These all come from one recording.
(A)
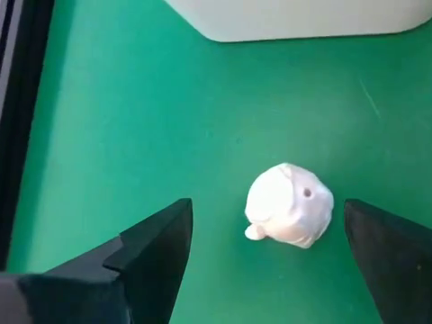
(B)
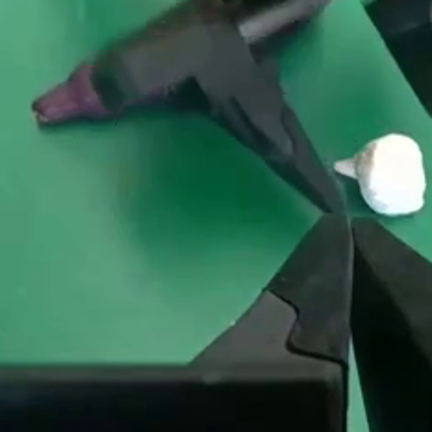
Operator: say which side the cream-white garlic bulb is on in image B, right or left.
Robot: right
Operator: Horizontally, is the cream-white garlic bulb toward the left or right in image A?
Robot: right
